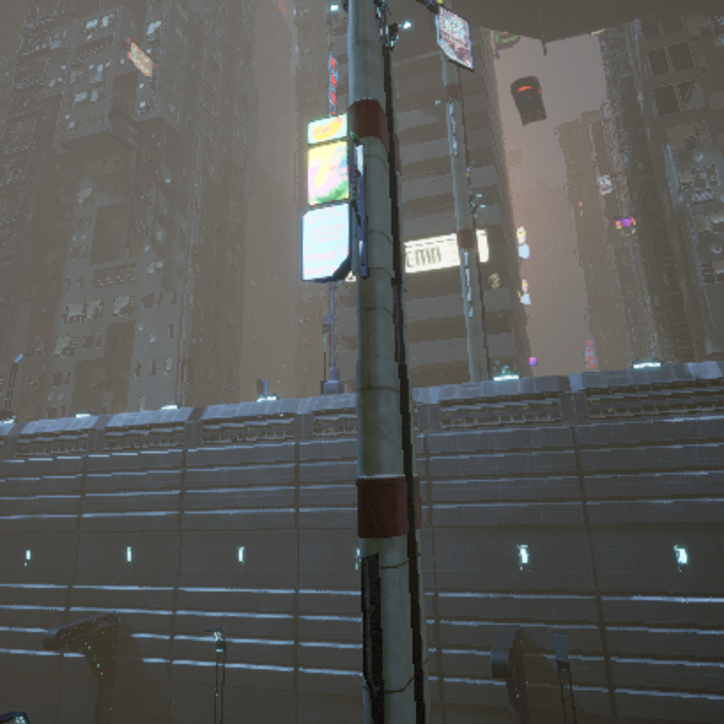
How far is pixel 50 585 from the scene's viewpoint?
98.3ft

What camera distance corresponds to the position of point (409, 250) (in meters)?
38.1

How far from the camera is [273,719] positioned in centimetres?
2509

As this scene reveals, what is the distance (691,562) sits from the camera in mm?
20745

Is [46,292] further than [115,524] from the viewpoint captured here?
Yes

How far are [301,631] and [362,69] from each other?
2170 cm

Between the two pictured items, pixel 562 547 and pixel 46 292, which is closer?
pixel 562 547

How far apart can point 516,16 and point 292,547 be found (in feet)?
115

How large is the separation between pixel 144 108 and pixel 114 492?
3703 cm

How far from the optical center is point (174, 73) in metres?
51.5

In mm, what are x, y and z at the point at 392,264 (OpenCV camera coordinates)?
(730, -2375, 13290)

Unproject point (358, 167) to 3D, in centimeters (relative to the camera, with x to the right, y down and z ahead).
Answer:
(-8, -465, 1293)

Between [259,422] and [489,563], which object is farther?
[259,422]

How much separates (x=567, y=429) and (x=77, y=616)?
2418 centimetres

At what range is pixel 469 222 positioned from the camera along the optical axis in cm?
2844

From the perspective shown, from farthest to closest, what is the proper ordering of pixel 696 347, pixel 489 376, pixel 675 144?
pixel 696 347, pixel 675 144, pixel 489 376

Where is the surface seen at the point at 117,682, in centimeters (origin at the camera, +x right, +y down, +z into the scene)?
(-1083, 1399, 2787)

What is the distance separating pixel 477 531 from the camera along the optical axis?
923 inches

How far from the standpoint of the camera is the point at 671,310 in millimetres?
33905

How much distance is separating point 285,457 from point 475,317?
1105 centimetres

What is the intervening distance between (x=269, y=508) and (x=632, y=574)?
587 inches

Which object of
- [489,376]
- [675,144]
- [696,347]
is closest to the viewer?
[489,376]

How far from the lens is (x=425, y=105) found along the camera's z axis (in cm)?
4197
